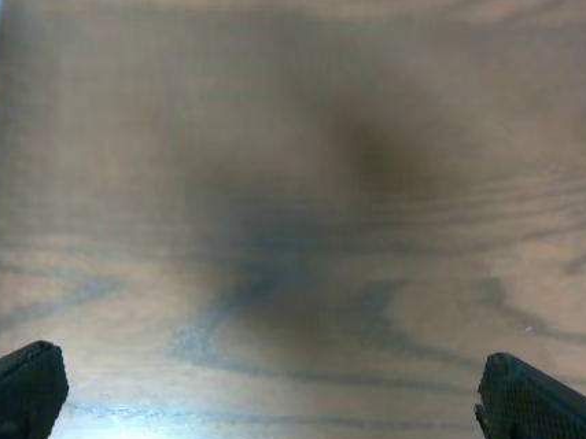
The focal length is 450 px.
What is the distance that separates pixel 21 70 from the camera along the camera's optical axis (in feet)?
0.865

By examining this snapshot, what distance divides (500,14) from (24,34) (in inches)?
12.64

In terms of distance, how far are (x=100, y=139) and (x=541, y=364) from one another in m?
0.282

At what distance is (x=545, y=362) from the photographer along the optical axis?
25.3 cm

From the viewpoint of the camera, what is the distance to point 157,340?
23.1 cm

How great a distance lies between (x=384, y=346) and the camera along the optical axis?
0.245 meters

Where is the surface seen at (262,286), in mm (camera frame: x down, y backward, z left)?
(37, -246, 17)

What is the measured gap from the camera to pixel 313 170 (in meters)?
0.269

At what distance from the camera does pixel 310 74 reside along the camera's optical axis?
28.8 centimetres

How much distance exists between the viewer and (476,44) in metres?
0.311

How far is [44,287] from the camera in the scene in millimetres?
231

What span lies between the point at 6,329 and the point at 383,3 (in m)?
0.309

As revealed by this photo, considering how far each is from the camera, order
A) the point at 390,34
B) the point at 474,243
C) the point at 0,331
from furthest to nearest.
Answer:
the point at 390,34 > the point at 474,243 > the point at 0,331

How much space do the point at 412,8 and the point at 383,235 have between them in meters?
0.166

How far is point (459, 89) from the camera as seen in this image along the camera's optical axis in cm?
29.8

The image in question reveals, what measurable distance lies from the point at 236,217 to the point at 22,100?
5.84 inches

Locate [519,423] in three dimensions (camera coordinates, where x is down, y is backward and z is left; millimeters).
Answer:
(37, -83, -42)

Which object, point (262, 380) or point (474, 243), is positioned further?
point (474, 243)

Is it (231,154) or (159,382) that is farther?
(231,154)

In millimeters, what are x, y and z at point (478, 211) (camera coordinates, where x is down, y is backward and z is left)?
(-5, -275, -111)

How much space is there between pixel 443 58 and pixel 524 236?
5.04 inches

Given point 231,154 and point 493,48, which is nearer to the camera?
point 231,154

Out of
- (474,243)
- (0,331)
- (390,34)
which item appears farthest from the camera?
(390,34)
